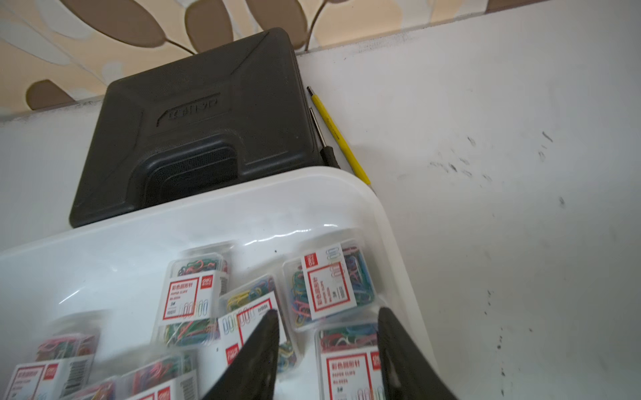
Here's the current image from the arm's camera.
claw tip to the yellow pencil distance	19.7 cm
